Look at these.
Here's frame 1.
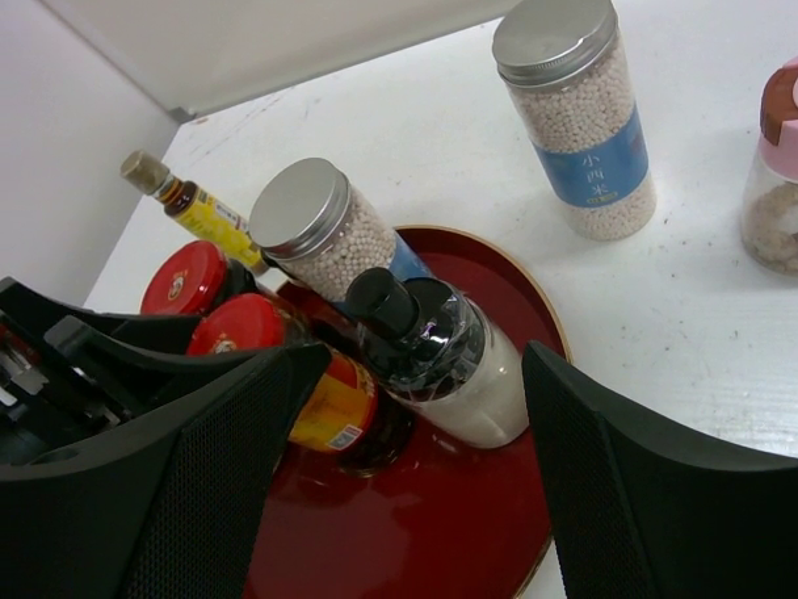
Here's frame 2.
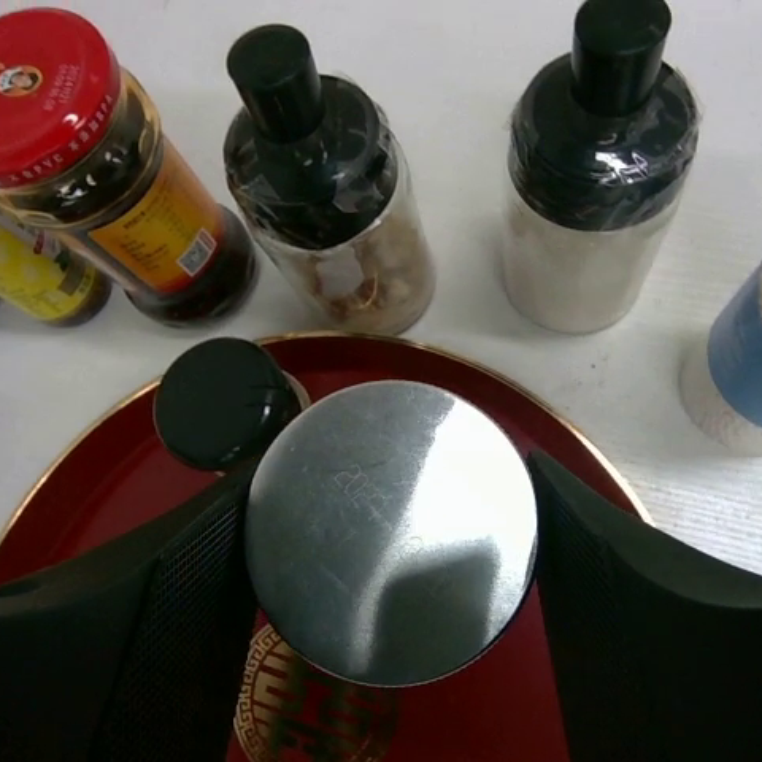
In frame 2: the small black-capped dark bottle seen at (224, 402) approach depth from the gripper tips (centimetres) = 3.2
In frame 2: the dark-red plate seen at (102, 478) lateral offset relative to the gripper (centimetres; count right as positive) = -14.3
